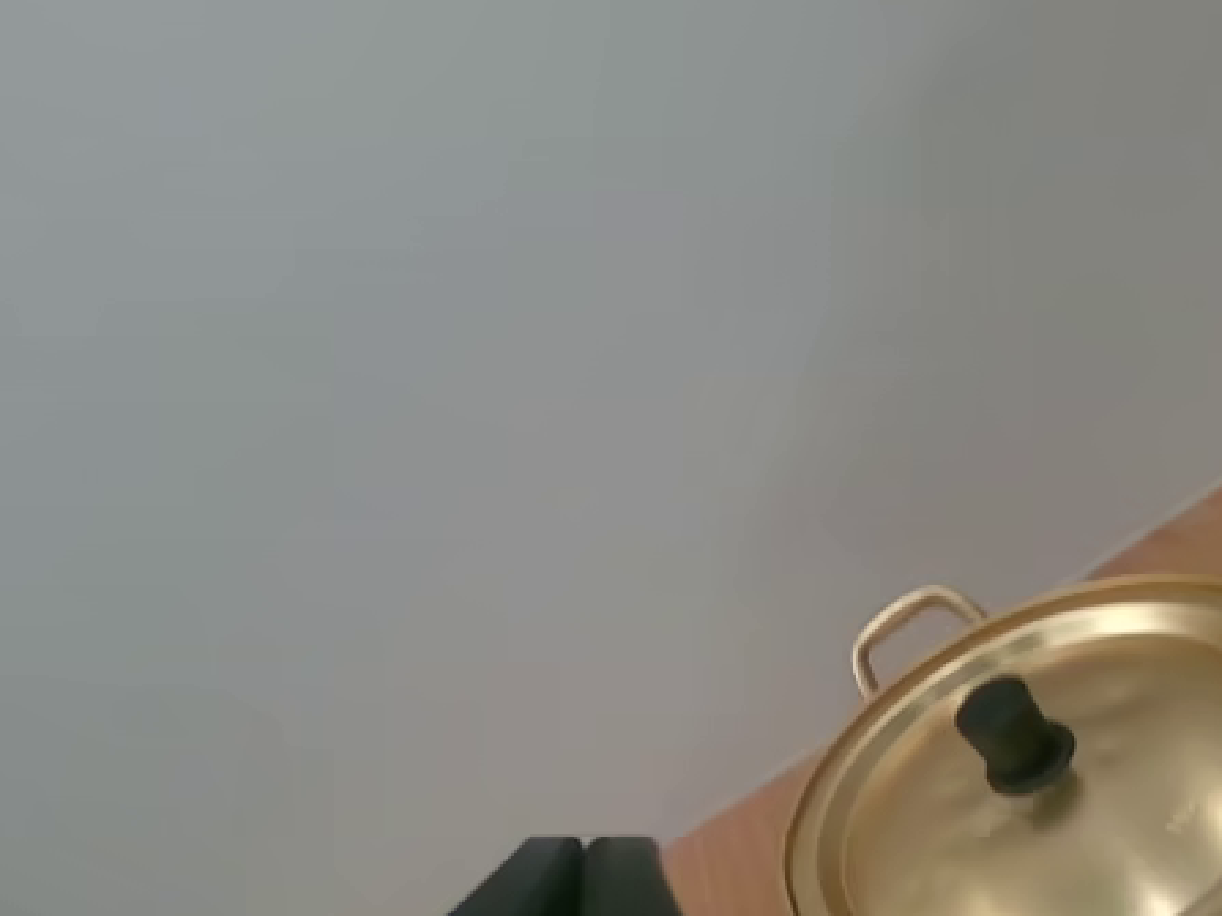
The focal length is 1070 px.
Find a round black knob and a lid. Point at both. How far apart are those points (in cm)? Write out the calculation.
Round black knob: pixel (1026, 747), depth ≈ 29.4 cm
Lid: pixel (1130, 753), depth ≈ 28.6 cm
Gap in the image plane ≈ 2.6 cm
Depth gap = 29.4 - 28.6 = 0.8 cm
Total distance = √(gap in the image plane² + depth gap²) = √(2.6² + 0.8²) = 2.7 cm
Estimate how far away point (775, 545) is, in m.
0.485
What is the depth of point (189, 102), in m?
0.378
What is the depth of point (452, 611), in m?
0.476
